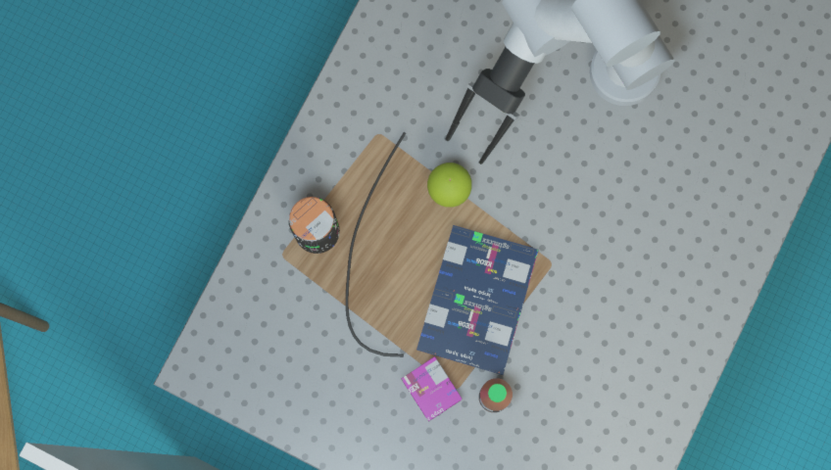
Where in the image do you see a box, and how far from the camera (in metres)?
(431, 389), 2.471 metres

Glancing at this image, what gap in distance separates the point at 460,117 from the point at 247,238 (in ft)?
1.45

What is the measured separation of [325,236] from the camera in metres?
2.43

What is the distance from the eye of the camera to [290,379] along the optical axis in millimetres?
2509

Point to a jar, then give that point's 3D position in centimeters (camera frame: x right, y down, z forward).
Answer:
(314, 225), at (-17.2, -1.6, 241.3)

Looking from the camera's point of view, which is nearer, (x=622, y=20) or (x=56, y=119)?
(x=622, y=20)

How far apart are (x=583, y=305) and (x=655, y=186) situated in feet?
0.83

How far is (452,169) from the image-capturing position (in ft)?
8.19

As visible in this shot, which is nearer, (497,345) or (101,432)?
(497,345)

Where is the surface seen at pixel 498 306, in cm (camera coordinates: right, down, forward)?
(14.6, 12.7, 251.2)

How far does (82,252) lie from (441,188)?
4.272 ft

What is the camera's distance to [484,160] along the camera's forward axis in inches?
96.97

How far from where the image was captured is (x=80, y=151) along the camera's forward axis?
138.01 inches

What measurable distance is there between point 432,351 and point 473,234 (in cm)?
22.1

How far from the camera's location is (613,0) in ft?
6.98

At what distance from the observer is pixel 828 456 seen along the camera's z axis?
3363 millimetres

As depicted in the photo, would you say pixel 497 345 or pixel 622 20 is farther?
pixel 497 345

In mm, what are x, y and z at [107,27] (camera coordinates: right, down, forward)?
(-772, -519, 3558)

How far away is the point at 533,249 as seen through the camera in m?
2.53
